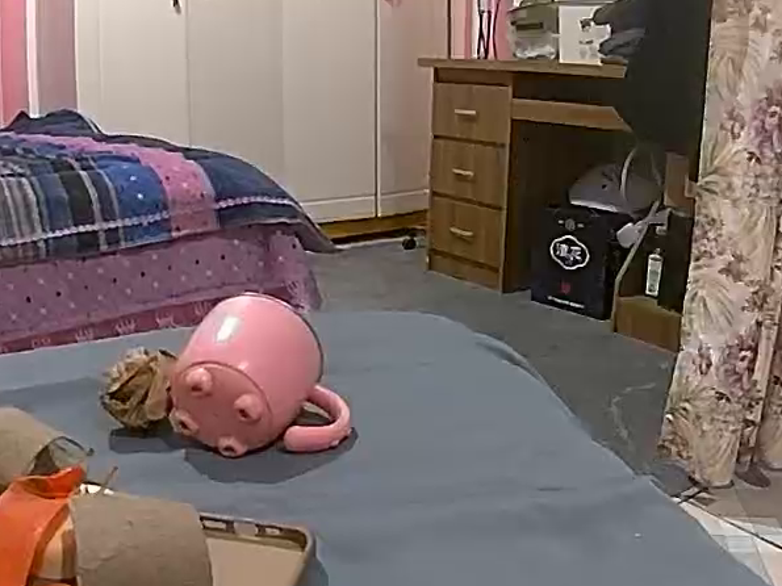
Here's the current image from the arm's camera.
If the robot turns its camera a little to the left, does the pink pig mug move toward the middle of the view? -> Yes
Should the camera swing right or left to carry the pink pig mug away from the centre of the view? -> Right
